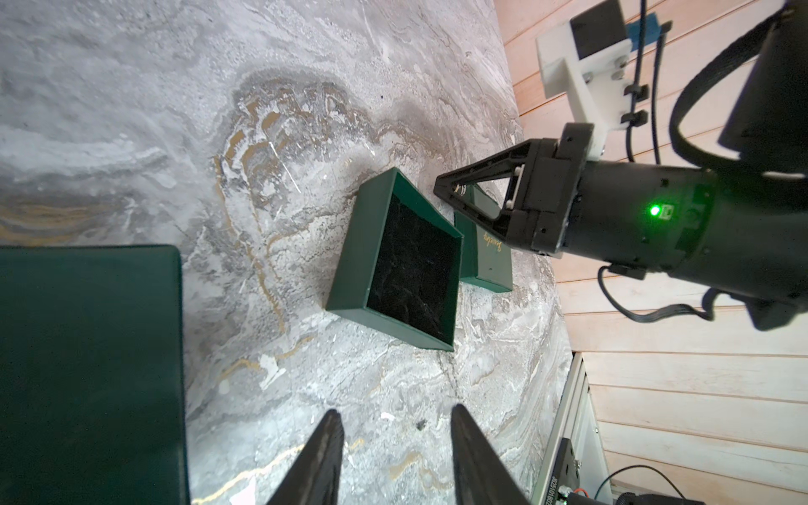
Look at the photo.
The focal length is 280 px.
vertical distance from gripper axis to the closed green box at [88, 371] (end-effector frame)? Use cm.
Up: 3.7 cm.

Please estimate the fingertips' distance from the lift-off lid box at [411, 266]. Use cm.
10.2 cm.

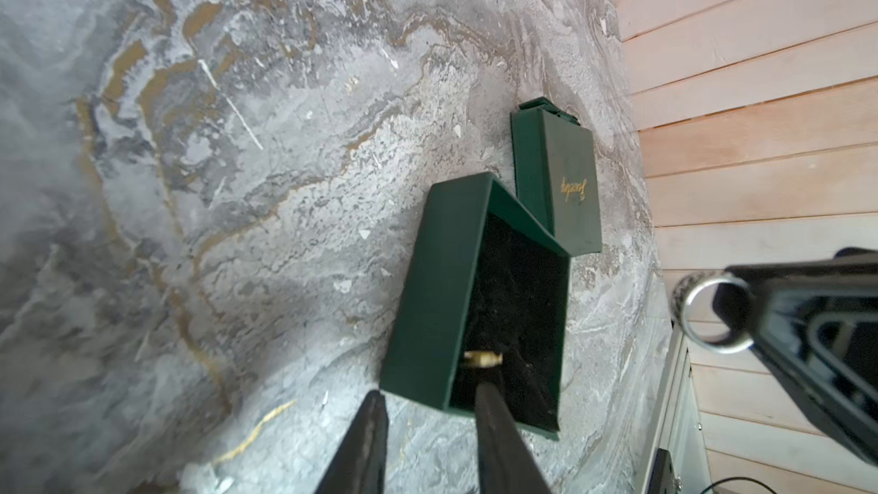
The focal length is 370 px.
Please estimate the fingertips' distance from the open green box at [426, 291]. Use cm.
4.6 cm.

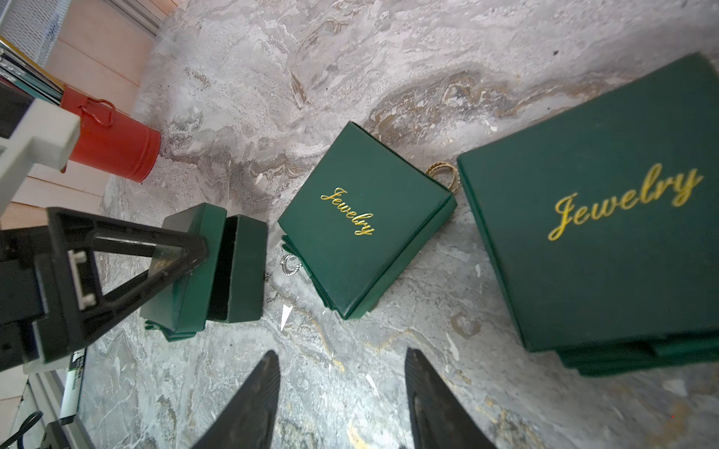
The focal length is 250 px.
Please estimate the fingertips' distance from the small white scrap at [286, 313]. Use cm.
12.2 cm.

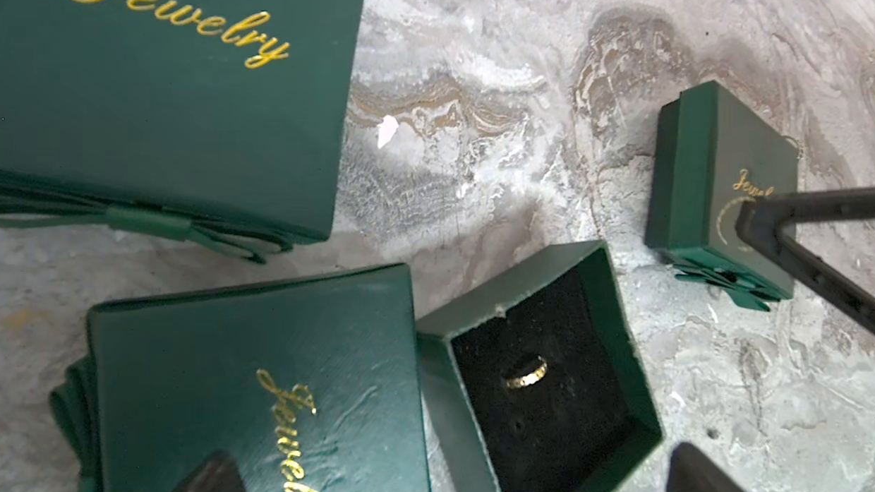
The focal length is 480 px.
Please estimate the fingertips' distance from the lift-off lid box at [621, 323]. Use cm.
11.4 cm.

